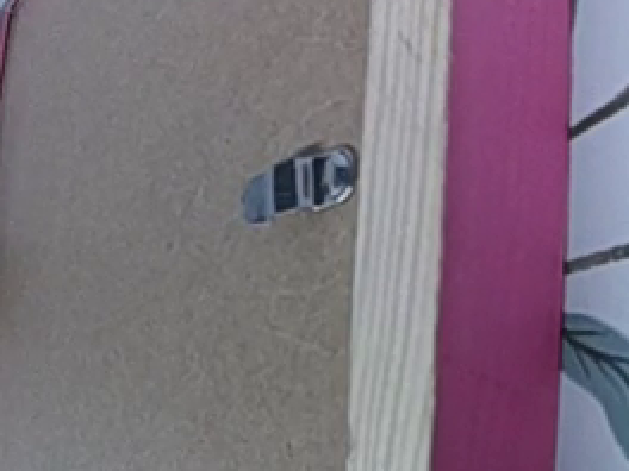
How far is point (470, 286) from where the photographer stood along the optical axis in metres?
0.08

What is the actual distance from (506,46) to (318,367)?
0.05m

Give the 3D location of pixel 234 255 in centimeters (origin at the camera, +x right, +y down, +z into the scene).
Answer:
(-1.4, 0.3, 14.3)

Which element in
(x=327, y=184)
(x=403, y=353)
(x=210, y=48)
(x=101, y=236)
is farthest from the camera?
(x=101, y=236)

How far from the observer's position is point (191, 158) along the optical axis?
0.17 meters

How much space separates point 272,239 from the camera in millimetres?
132

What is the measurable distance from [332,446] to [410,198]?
1.76 inches

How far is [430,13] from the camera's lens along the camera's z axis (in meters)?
0.09

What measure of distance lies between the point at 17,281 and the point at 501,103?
252 millimetres

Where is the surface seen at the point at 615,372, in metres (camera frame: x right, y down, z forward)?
(0.032, 0.014, 0.082)

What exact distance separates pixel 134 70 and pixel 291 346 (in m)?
0.11

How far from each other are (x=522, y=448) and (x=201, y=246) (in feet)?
0.29

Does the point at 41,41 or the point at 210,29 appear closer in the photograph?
the point at 210,29

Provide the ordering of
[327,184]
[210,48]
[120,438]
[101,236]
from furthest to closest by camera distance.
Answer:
[101,236]
[120,438]
[210,48]
[327,184]

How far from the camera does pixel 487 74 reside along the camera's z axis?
85mm

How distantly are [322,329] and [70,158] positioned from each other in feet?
0.51

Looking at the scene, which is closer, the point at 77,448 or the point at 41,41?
the point at 77,448

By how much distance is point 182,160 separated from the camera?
0.17 m

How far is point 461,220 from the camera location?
81 mm

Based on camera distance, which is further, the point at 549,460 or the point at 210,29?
the point at 210,29

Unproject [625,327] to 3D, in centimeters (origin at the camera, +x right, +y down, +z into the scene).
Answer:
(3.3, 0.9, 8.2)

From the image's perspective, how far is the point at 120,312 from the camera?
19.3 centimetres

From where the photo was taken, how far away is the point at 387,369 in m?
0.08
